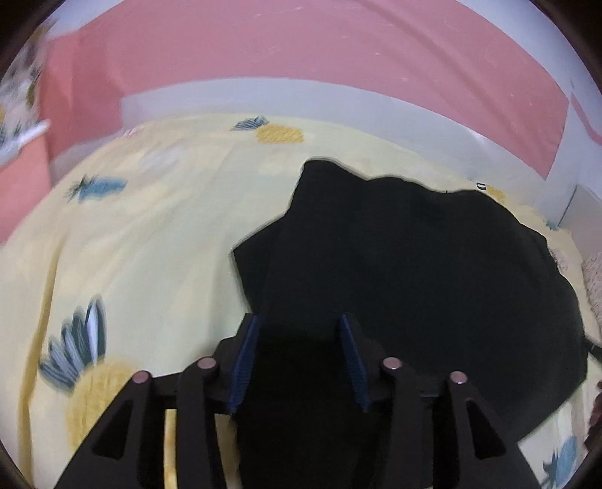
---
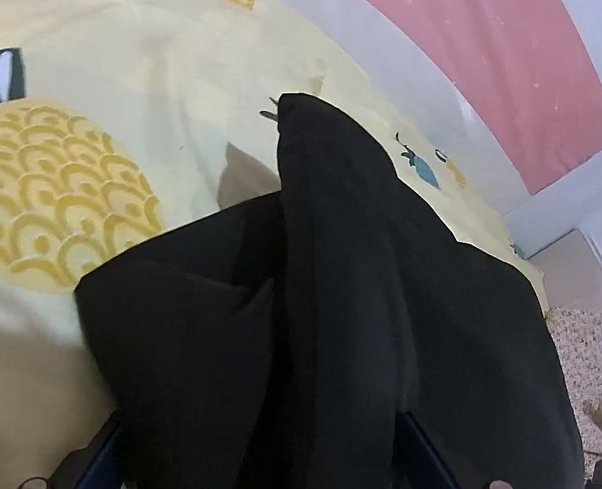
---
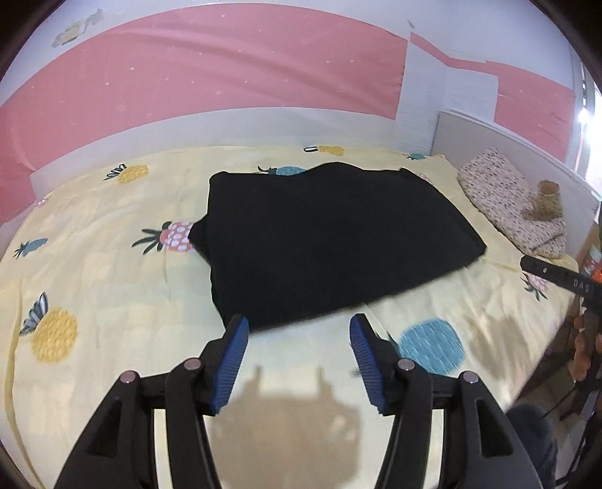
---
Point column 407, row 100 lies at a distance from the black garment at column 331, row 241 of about 103.9 cm.
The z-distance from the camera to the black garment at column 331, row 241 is 29.3 cm.
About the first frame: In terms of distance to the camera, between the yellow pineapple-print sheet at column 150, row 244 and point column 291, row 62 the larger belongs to point column 291, row 62.
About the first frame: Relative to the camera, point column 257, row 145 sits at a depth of 45.0 cm.
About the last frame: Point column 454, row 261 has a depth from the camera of 34.7 cm.
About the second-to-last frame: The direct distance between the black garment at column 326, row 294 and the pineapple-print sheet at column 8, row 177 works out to 12.9 cm.
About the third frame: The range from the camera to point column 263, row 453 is 15.2 cm.
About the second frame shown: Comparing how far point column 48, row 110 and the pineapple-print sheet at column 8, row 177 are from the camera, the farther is point column 48, row 110.
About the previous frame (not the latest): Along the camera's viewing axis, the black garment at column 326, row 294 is 10.3 cm out.
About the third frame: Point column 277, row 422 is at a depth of 17.9 cm.
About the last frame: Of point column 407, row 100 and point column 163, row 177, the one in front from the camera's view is point column 163, row 177.
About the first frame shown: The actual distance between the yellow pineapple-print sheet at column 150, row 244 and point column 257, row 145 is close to 33.2 cm.
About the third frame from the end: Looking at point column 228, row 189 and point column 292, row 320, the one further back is point column 228, row 189.
